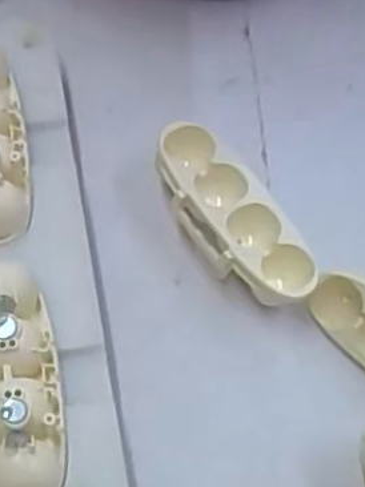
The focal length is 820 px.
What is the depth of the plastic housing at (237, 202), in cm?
24.7
